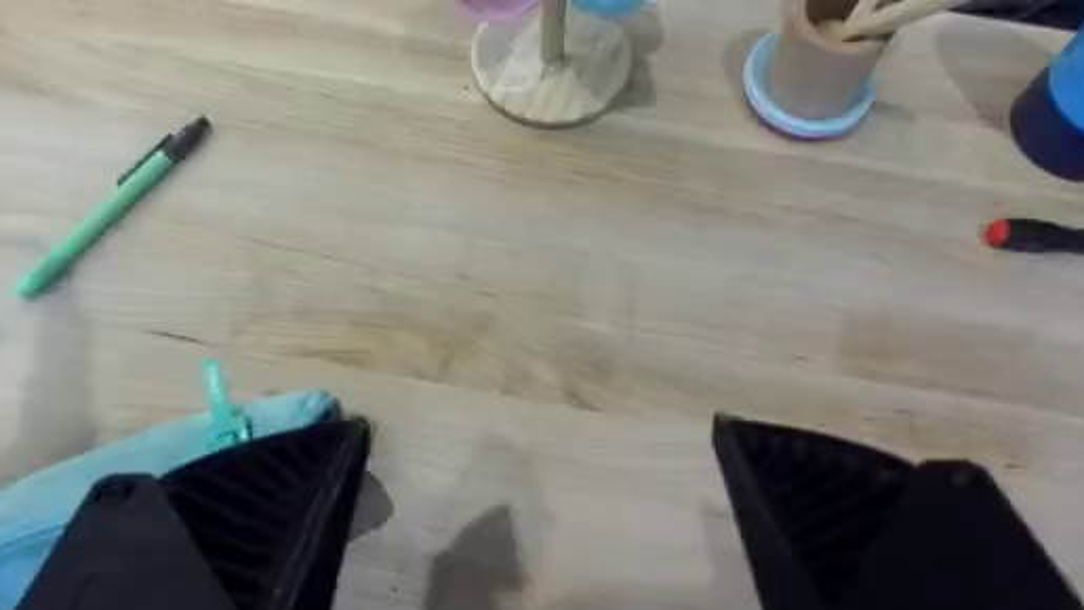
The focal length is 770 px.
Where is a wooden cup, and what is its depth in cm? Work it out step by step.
Pixel: (819, 72)
Edges: (775, 46), (873, 70)
Span in the image = √((873 - 775)² + (70 - 46)²) = 101 px
Actual span ≈ 5.5 cm
Distance = focal length × actual span / span in the image = 770 × 5.5 / 101 = 41.9 cm
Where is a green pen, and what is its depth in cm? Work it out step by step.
Pixel: (177, 144)
Edges: (18, 294), (206, 118)
Span in the image = √((206 - 18)² + (294 - 118)²) = 258 px
Actual span ≈ 14.5 cm
Distance = focal length × actual span / span in the image = 770 × 14.5 / 258 = 43.3 cm
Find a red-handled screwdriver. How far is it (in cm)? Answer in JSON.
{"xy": [1019, 234], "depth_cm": 44.2}
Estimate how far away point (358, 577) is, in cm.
38.5
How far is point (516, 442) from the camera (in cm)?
40.9
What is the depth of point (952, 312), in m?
0.439
